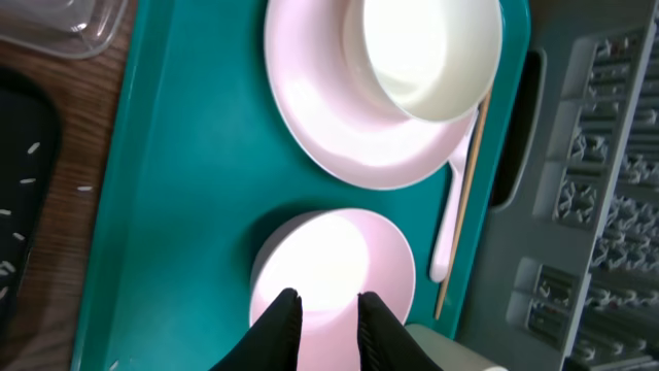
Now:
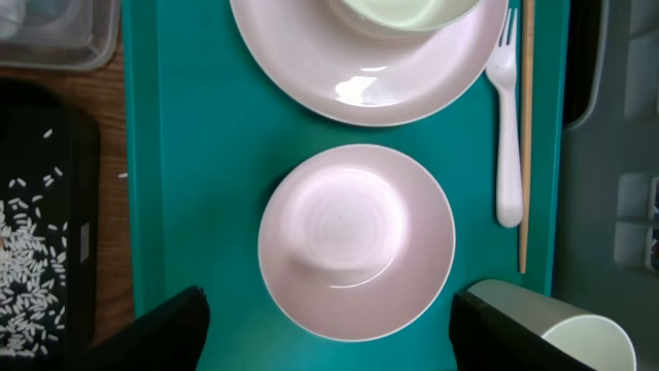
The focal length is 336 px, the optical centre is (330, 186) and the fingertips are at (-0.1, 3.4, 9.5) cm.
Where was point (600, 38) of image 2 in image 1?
[526, 151]
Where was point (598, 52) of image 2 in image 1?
[523, 160]
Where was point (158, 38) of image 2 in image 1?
[167, 45]
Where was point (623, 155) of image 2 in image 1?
[526, 242]
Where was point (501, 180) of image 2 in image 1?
[439, 244]
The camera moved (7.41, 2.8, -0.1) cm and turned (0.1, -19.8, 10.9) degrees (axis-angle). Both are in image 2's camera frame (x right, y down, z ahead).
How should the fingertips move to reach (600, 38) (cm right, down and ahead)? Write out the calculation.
Same point in image 1: (526, 151)
Lens distortion: small
Corrected for the turn = (526, 151) rotated by (-0.1, 19.8, -10.9) degrees = (714, 78)
Shift in x = 714 - 600 = 114 px
Pixels from centre = 714 - 330 = 384 px
Depth = (focal length * move right - pixels from centre * move ahead) / shift = (336 * 7.41 - 384 * (-0.1)) / 114 = (2489.76 - (-38.4)) / 114 = 2528.16 / 114 = 22.2 cm
Right of the camera ~ 18.1 cm
Down from the camera ~ -9.9 cm
From the fingertips = (right, down, depth) - fingertips = (18.1, -9.9, 22.2) - (-0.1, 3.4, 9.5) = (18.2, -13.3, 12.7) cm
Between the fingers? no
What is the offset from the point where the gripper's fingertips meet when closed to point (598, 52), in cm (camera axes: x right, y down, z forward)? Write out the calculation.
Same point in image 1: (523, 160)
Lens distortion: small
Corrected for the turn = (523, 160) rotated by (-0.1, 19.8, -10.9) degrees = (712, 90)
Shift in x = 712 - 598 = 114 px
Pixels from centre = 712 - 330 = 382 px
Depth = (focal length * move right - pixels from centre * move ahead) / shift = (336 * 7.41 - 382 * (-0.1)) / 114 = (2489.76 - (-38.2)) / 114 = 2527.96 / 114 = 22.2 cm
Right of the camera ~ 18.0 cm
Down from the camera ~ -9.0 cm
From the fingertips = (right, down, depth) - fingertips = (18.0, -9.0, 22.2) - (-0.1, 3.4, 9.5) = (18.1, -12.4, 12.7) cm
Between the fingers? no
